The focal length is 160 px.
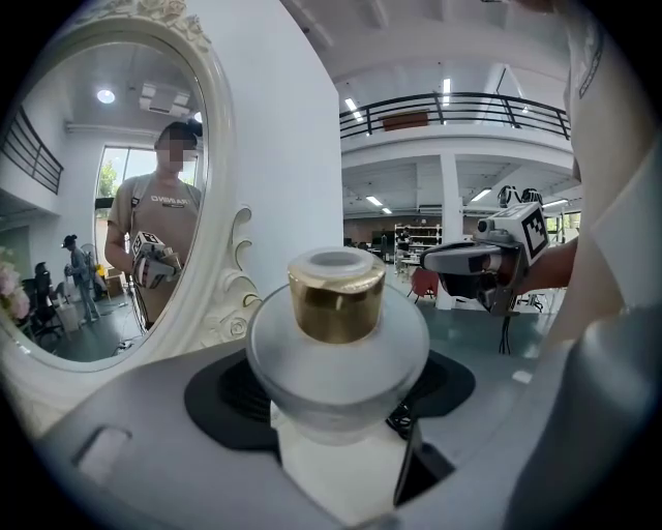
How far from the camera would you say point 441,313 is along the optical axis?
79.09 inches

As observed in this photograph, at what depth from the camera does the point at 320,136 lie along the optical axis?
21.06 inches

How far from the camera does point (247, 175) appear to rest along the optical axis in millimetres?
297

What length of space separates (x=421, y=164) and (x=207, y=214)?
116.91 inches

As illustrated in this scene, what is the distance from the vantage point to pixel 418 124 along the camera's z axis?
185.8 cm

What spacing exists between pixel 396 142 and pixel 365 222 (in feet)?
9.478

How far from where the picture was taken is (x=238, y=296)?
0.270m

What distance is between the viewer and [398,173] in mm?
2700

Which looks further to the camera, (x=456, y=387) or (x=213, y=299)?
(x=213, y=299)

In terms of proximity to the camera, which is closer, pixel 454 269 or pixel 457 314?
pixel 454 269

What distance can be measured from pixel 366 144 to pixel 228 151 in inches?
104.90

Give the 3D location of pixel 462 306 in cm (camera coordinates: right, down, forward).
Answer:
(210.2, 73.9, 206.4)

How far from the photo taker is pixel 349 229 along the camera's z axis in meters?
4.921

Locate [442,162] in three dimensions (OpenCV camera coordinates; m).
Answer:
(1.504, -1.377, 1.689)

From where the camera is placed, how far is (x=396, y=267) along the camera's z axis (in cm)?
459.7

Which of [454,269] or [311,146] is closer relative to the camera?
[454,269]

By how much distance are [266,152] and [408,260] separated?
4.755 m
